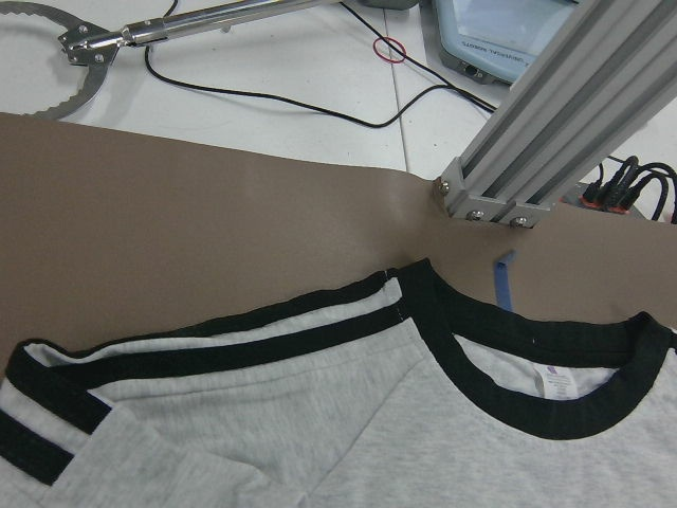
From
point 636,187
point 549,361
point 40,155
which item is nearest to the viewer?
point 40,155

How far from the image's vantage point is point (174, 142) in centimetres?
28.4

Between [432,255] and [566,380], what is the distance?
105 mm

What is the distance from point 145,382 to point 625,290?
12.20 inches

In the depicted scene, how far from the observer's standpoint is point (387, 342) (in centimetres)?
26.0

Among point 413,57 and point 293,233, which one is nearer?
point 293,233

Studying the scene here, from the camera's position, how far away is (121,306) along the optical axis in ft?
0.754

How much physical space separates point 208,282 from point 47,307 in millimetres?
72

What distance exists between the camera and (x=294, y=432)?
0.224 metres

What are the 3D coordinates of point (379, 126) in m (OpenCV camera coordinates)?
(0.041, -0.133, 0.501)

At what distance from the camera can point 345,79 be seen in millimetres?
523

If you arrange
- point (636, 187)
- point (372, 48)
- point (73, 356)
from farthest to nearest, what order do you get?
point (372, 48), point (636, 187), point (73, 356)

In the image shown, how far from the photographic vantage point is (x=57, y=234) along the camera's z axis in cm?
23.7

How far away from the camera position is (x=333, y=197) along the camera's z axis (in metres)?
0.299

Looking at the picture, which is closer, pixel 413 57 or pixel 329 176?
pixel 329 176

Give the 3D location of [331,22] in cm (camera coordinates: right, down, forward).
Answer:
(-0.8, -26.8, 56.4)

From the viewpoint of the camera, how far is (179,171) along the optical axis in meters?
0.275

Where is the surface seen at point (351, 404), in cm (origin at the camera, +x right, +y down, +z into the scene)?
(0.6, 7.2, 23.9)

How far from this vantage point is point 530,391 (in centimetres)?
27.3

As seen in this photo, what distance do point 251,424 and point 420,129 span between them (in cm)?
38.5

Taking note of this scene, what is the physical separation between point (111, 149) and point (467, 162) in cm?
20.5

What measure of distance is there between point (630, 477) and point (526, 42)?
0.527m

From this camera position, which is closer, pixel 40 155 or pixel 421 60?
pixel 40 155
